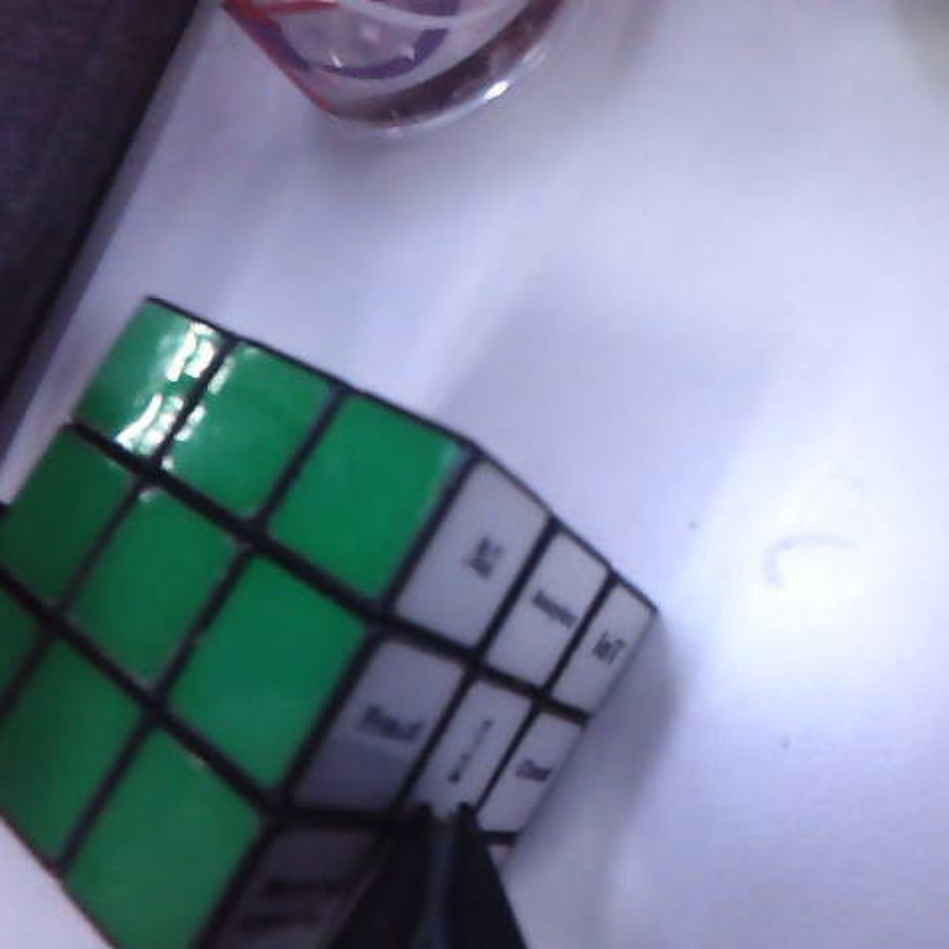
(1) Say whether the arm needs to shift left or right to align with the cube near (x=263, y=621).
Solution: It's left for the cube near (x=263, y=621).
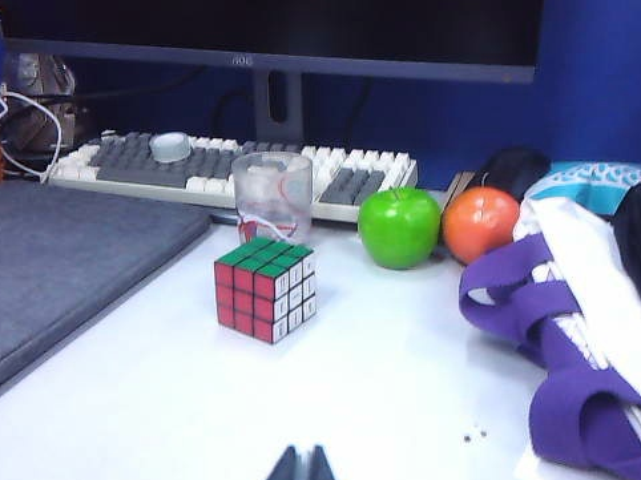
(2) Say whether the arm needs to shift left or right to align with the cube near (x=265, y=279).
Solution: It's left for the cube near (x=265, y=279).
